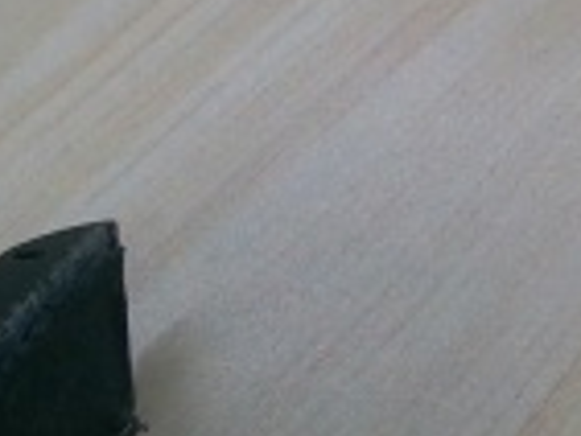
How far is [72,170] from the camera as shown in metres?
0.127

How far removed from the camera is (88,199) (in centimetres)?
12.4

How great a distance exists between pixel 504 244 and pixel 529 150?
0.59 inches

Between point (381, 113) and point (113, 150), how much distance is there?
0.123ft

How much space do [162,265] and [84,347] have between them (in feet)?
0.110

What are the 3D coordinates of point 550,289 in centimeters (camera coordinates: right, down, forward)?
(3.3, 0.9, 11.0)

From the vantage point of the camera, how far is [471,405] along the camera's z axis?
0.105m

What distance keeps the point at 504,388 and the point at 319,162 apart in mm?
40

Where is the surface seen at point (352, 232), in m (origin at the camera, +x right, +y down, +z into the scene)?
(0.008, 0.002, 0.117)

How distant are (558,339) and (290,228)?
0.122 feet

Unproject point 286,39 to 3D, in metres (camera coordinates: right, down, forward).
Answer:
(0.000, -0.026, 0.133)

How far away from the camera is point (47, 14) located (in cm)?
14.0

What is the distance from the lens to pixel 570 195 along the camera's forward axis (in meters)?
0.116

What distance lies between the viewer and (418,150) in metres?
0.122

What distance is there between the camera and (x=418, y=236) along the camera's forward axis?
0.380ft

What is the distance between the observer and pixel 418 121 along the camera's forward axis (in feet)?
0.407

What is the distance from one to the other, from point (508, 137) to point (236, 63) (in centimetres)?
4.1

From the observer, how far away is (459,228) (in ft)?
0.379
